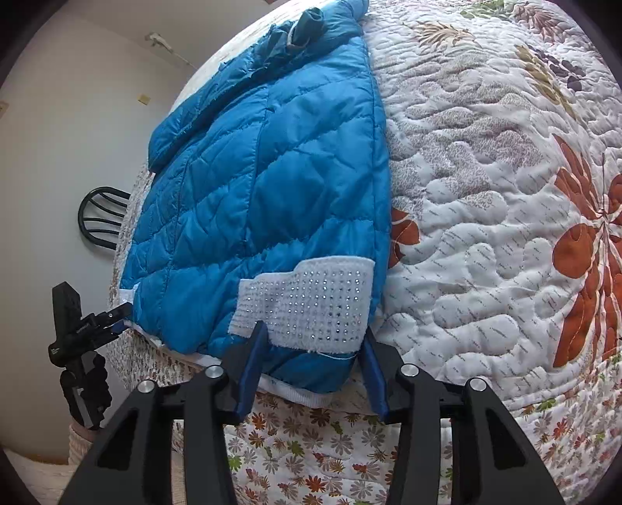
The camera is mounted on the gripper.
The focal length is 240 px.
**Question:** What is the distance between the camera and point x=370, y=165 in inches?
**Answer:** 4.3 in.

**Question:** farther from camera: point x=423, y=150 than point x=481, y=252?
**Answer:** Yes.

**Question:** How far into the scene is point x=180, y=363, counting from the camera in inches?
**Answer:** 7.8 in.

